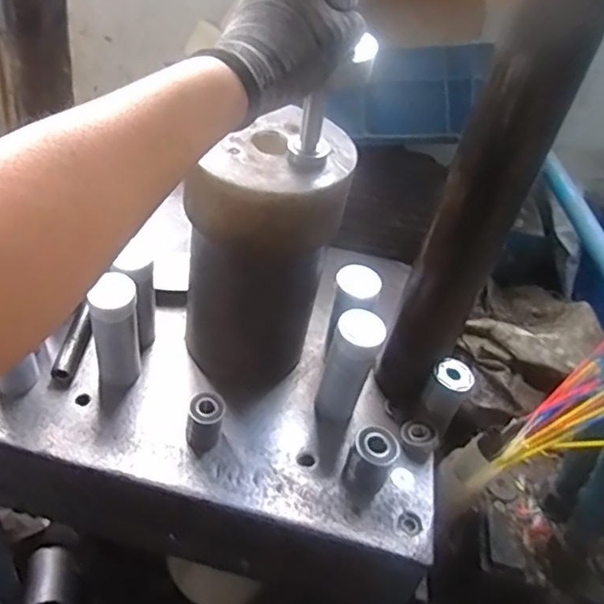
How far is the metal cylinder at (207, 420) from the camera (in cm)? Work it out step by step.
Endpoints: (210, 392), (198, 457)
Physical span ≈ 6.1 cm
Apparent span = sqrt((210 - 198)^2 + (457 - 392)^2) = 66 px
Focal length ≈ 610 px
Distance from the camera = focal length * physical span / apparent span = 610 * 6.1 / 66 = 56.4 cm
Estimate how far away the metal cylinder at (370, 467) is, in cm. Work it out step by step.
Endpoints: (386, 429), (352, 494)
Physical span ≈ 6.7 cm
Apparent span = sqrt((386 - 352)^2 + (494 - 429)^2) = 73 px
Distance from the camera = focal length * physical span / apparent span = 610 * 6.7 / 73 = 56.0 cm
